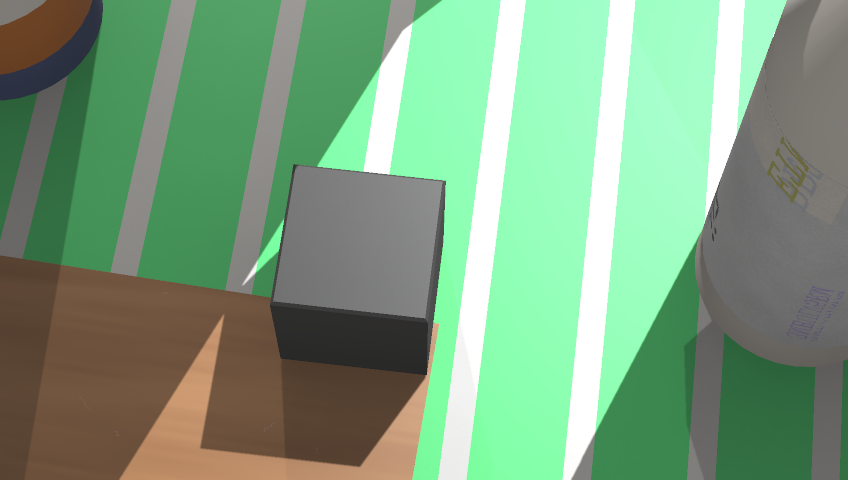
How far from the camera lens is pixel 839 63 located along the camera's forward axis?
14.15 inches

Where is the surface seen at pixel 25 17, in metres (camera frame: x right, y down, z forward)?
(-0.112, -0.062, 0.478)

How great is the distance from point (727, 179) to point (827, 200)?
2.03 inches

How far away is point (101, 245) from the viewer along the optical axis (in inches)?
19.36

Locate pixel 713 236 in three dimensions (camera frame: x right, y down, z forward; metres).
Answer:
(0.078, -0.001, 0.460)

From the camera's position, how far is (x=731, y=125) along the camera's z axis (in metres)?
0.509

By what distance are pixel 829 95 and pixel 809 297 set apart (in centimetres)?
8.5

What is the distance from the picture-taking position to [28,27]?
0.483 metres

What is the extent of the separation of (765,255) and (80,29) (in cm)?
21.4

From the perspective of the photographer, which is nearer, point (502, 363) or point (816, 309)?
point (816, 309)

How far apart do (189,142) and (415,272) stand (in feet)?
0.325

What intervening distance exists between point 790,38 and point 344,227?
0.437 ft

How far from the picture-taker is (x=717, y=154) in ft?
1.657

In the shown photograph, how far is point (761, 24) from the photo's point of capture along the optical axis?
20.62 inches

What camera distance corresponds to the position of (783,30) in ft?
1.232

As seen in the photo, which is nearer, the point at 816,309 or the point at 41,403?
the point at 816,309

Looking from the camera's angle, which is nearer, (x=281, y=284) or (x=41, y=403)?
(x=281, y=284)

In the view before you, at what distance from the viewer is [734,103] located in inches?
20.17

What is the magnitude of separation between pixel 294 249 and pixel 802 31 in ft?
0.483

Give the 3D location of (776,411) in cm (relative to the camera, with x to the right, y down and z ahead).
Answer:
(9.8, 4.8, 47.2)

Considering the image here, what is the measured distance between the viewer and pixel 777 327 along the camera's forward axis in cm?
45.8
